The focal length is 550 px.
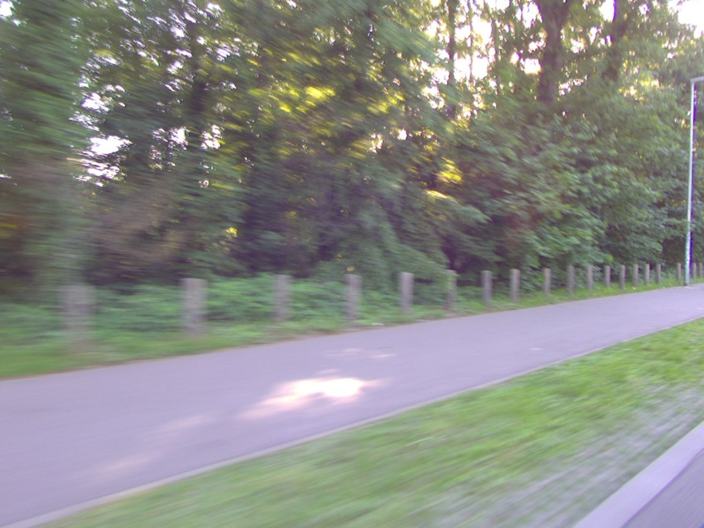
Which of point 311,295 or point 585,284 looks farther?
point 585,284

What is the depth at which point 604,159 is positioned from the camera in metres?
18.9

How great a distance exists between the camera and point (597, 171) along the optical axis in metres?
18.2

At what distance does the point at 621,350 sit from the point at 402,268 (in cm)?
515

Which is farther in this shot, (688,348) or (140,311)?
(688,348)

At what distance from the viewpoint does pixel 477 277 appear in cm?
1676

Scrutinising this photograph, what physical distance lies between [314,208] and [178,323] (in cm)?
711

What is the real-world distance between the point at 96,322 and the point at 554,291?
1395 cm

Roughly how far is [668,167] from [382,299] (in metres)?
20.6

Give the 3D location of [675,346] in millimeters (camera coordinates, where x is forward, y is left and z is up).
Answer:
(9084, -4818, -1187)

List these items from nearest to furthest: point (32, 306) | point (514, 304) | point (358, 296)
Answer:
point (32, 306), point (358, 296), point (514, 304)

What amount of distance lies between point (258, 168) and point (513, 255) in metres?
8.52

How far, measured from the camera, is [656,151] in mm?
23023

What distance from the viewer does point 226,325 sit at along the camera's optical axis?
862cm

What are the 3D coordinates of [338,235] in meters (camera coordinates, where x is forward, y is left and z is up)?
(13.49, 0.33, 0.66)

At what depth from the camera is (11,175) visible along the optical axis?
6.76 metres

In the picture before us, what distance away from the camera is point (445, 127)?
13.8 meters

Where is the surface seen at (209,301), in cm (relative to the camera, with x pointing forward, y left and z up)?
(876, 231, -58)

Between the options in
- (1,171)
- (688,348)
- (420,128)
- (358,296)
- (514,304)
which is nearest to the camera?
(1,171)

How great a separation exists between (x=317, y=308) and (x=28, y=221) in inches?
205

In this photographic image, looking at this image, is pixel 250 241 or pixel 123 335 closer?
pixel 123 335

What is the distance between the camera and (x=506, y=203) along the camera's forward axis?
15.0 meters

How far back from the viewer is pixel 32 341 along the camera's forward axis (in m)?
6.61
